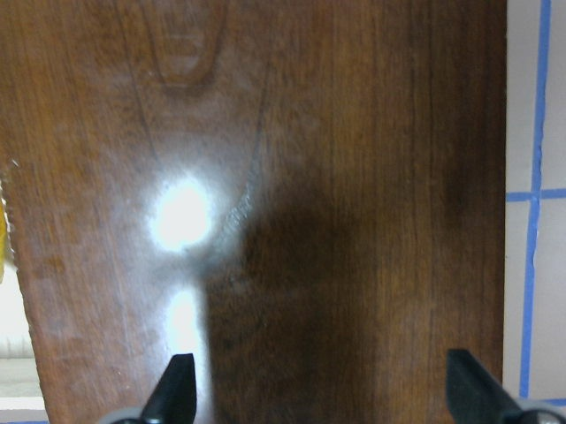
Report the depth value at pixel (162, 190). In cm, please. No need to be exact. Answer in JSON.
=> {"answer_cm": 21}
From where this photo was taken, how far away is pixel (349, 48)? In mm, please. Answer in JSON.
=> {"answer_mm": 196}
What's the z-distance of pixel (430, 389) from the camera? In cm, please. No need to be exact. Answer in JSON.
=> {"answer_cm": 23}
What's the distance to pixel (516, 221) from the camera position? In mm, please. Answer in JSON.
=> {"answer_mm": 429}
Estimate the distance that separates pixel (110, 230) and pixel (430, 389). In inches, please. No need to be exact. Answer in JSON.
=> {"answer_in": 8}
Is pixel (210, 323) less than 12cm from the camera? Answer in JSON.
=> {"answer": false}
